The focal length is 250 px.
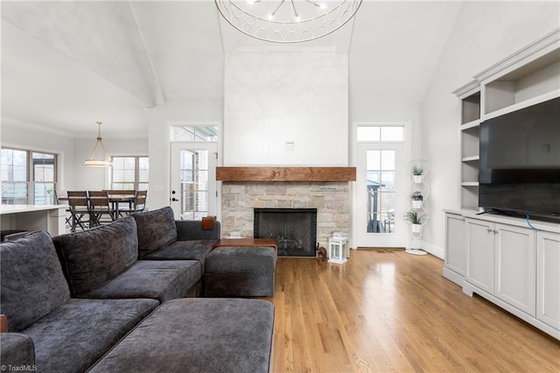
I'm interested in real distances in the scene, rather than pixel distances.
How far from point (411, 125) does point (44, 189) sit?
893 centimetres

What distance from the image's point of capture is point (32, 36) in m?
2.62

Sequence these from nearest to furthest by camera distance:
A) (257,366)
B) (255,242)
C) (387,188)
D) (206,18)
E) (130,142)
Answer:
(257,366)
(255,242)
(206,18)
(387,188)
(130,142)

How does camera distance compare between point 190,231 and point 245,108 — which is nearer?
point 190,231

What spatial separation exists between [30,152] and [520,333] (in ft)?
30.5

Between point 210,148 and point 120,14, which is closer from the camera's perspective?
point 120,14

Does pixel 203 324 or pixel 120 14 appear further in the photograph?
pixel 120 14

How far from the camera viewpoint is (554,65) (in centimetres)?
235

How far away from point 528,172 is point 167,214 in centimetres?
357

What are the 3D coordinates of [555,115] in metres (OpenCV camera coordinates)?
(2.14, -0.55, 1.95)

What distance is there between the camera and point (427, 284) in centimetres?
292

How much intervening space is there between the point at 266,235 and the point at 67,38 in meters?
3.66

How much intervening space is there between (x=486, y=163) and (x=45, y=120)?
27.0 ft

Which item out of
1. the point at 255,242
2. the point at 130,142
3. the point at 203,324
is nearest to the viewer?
the point at 203,324

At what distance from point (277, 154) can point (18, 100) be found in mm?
4674

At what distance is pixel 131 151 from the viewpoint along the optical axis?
23.7ft

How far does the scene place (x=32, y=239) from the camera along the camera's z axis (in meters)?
1.36

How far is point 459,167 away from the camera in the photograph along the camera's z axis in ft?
9.92

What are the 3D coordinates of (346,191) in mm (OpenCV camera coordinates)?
(1094, 80, 4160)

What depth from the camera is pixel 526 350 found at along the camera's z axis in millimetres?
1747

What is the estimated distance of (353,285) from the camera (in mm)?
2873

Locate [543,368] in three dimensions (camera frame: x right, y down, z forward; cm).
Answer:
(165, 114, 158)

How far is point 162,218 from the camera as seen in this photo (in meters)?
2.80
